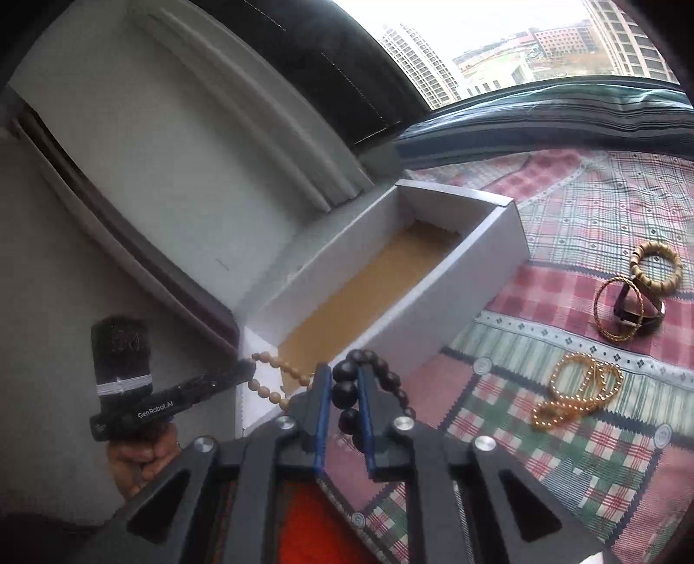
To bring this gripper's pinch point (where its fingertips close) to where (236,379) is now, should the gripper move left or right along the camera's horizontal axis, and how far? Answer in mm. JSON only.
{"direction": "left", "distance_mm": 100}

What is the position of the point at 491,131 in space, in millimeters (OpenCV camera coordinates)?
(351, -397, 463)

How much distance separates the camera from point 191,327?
3.027 feet

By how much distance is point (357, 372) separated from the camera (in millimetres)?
125

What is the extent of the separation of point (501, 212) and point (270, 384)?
460 mm

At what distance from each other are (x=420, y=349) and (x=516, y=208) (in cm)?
21.8

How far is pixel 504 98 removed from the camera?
0.401m

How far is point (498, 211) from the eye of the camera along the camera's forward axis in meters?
0.268

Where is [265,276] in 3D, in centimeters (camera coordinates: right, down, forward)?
(-32.9, -9.9, 110.4)

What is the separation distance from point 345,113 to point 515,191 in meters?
0.807

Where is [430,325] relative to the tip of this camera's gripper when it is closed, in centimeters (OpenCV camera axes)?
(10.2, -0.7, 17.2)

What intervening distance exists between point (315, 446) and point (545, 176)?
0.565 metres

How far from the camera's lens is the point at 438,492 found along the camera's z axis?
4.9 cm

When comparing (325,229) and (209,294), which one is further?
(209,294)

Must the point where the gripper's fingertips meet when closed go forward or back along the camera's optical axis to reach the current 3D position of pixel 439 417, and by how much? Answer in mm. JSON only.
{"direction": "forward", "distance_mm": 137}

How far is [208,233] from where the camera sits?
1.020 meters

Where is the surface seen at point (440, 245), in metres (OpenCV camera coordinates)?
(0.177, -0.099, 0.455)

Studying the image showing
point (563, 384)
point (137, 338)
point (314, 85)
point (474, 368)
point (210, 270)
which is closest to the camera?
point (563, 384)

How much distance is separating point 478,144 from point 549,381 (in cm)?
58.2

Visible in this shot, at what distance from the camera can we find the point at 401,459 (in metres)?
0.067

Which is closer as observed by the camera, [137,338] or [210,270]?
[137,338]

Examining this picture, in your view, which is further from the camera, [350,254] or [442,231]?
[350,254]

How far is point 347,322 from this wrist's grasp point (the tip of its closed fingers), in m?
0.363

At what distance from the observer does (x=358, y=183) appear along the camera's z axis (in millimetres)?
927

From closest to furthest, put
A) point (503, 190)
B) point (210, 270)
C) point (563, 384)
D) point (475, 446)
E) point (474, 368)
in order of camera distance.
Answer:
1. point (475, 446)
2. point (563, 384)
3. point (474, 368)
4. point (503, 190)
5. point (210, 270)

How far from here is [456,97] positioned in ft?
1.884

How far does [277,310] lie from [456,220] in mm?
403
